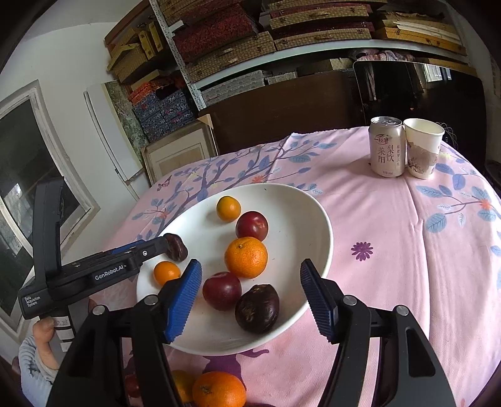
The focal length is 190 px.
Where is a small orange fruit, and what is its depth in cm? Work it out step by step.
Position in the image: (246, 256)
Opposite edges: (224, 257), (267, 257)
Size in the image = 267 - 224 = 43 px
Actual size: about 4.4 cm
Depth = focal length * actual size / size in the image = 190 * 4.4 / 43 = 19.4 cm
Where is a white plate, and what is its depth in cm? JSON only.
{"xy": [300, 234], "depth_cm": 22.6}
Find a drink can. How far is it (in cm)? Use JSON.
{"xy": [387, 137], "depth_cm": 21.5}
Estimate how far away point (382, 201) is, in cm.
22.5
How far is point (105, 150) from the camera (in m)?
1.03
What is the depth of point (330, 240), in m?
0.17
